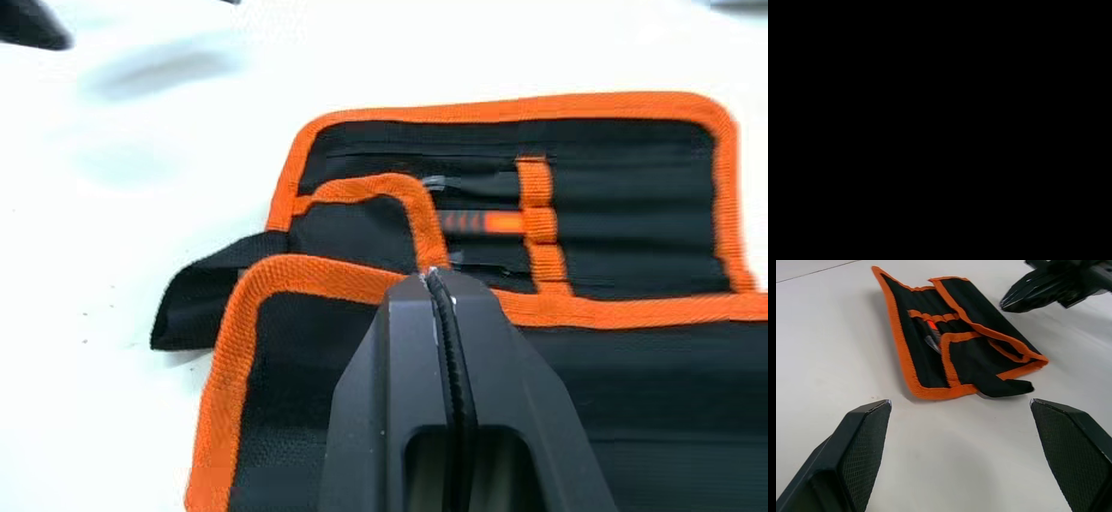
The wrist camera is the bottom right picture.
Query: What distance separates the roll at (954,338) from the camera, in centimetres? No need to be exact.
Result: 21 centimetres
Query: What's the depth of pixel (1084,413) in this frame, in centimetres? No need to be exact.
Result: 7 centimetres
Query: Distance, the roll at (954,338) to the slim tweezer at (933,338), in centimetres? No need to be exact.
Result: 2 centimetres
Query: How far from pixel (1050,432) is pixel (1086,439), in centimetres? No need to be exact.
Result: 2 centimetres
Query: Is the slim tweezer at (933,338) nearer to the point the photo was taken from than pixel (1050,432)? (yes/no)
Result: no
